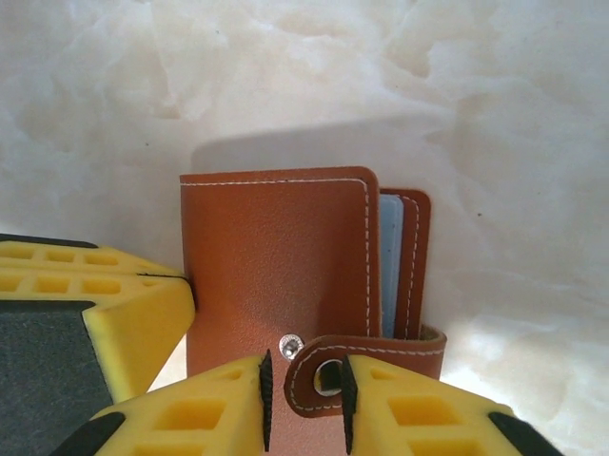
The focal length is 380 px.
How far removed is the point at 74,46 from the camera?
0.15 m

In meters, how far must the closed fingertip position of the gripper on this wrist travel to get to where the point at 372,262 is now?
0.04

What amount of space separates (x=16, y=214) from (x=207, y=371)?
152 mm

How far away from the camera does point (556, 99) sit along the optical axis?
9.7 cm

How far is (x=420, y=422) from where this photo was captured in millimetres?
72

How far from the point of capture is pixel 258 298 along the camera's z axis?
0.379 ft

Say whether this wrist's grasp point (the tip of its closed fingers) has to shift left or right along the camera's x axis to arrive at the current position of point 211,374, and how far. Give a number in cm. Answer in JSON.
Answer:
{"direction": "left", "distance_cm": 2.0}

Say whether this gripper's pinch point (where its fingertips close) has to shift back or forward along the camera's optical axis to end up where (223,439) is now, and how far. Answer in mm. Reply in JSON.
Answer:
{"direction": "back", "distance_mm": 36}

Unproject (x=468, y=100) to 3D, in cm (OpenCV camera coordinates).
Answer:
(4.6, -3.7, 10.4)

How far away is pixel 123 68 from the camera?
0.14 meters

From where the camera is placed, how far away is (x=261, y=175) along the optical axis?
0.366 ft

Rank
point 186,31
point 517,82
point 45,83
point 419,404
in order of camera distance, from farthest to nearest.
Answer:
point 45,83, point 186,31, point 517,82, point 419,404

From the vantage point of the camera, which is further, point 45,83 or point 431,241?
point 45,83

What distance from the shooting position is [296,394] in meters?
0.11

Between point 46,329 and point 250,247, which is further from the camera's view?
point 250,247

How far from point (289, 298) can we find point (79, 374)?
0.190 feet

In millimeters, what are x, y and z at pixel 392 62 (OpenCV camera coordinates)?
(26, -50, 110)

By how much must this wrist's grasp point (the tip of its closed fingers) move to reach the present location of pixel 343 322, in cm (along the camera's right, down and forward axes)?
(1.1, -0.9, 1.6)

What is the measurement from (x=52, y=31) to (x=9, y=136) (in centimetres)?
5.2

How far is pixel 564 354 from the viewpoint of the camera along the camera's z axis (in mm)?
105

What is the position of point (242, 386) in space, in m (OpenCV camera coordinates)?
(-0.012, 0.030, 0.073)

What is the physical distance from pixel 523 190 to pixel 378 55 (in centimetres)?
5.7

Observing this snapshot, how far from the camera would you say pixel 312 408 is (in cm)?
11.0

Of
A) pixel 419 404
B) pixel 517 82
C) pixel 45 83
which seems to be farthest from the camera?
pixel 45 83

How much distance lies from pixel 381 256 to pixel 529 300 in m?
0.04

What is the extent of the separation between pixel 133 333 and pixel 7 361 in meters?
0.03

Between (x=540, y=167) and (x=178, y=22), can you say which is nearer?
(x=540, y=167)
